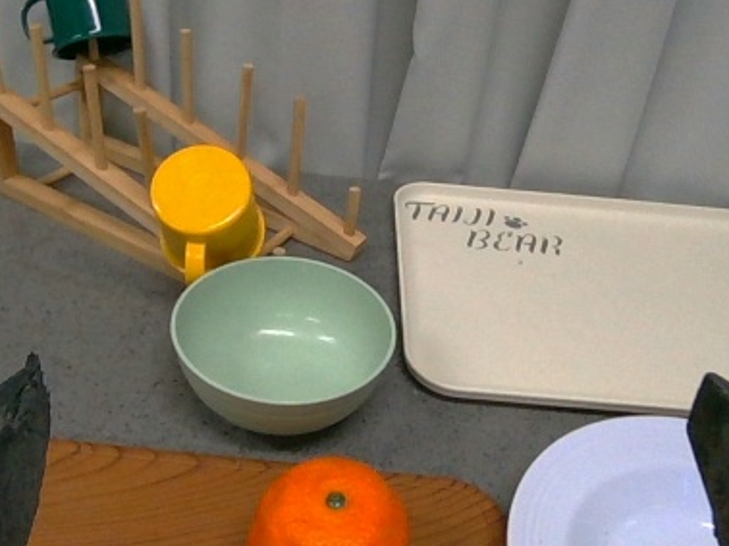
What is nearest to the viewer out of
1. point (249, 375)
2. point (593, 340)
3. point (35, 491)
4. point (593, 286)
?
point (35, 491)

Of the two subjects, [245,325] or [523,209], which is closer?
[245,325]

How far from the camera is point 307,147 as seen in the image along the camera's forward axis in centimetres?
74.1

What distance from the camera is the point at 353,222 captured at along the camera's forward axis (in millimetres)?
632

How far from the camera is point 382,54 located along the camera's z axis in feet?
2.288

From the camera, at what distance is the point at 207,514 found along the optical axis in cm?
40.4

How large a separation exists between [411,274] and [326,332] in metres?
0.130

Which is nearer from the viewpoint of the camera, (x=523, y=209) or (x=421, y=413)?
(x=421, y=413)

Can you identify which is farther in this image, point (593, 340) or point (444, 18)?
point (444, 18)

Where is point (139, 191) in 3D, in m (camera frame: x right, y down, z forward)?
(-0.174, -0.063, 0.582)

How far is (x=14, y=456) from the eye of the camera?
0.084 metres

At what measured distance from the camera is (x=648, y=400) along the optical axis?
53.7 cm

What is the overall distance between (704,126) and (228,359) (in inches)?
19.52

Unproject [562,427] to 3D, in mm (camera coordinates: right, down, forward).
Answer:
(126, 99, 512)

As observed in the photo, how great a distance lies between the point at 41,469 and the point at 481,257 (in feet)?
1.925

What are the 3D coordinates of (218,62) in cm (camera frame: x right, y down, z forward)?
(-13.5, -19.4, 69.8)

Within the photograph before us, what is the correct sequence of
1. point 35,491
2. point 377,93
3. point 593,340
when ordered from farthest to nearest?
point 377,93
point 593,340
point 35,491

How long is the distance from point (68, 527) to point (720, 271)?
56.7cm

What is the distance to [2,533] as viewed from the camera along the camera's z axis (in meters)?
0.083

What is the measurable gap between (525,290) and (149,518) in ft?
1.156

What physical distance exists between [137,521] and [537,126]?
0.498 m

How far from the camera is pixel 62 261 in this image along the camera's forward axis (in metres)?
0.595

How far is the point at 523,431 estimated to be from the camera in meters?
0.504
